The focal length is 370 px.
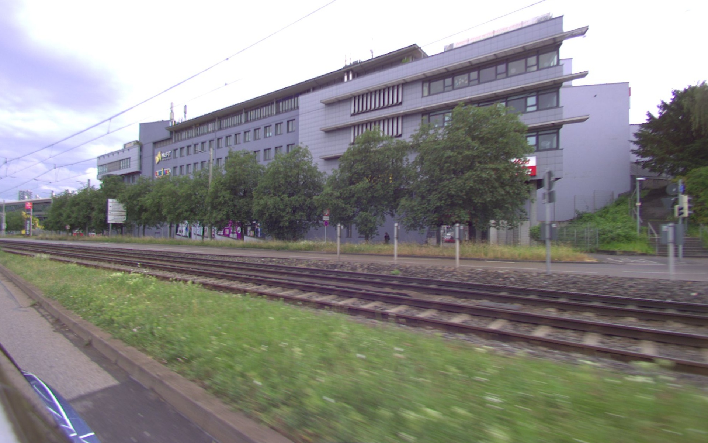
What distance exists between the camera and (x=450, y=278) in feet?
35.8

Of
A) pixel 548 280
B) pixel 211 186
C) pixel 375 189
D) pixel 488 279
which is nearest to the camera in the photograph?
pixel 548 280

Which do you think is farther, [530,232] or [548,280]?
[530,232]

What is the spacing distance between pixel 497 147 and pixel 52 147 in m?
26.9

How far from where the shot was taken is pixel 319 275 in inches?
458

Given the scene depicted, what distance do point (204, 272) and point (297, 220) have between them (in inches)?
815

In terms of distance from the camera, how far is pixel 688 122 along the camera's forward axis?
99.5 ft

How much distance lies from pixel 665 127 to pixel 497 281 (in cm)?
3490

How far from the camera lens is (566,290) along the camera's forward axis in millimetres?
8714

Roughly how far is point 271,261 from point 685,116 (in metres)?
38.8

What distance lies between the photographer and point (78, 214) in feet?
221

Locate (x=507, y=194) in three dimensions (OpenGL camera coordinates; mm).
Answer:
(10329, 1603, -23862)

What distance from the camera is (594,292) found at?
8377mm

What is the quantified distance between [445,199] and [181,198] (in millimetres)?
34619

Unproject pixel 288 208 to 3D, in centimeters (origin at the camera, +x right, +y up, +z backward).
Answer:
(-543, 109, -3314)

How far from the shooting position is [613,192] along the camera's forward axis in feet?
131

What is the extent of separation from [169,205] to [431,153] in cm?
3503

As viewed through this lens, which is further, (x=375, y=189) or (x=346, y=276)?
(x=375, y=189)

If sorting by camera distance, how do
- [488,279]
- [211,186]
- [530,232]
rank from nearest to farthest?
[488,279], [530,232], [211,186]

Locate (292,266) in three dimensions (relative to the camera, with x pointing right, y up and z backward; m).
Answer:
(-2.31, -1.86, -15.34)

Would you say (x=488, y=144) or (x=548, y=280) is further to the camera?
(x=488, y=144)

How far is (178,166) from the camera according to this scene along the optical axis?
73871mm

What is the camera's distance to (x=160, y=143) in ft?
259
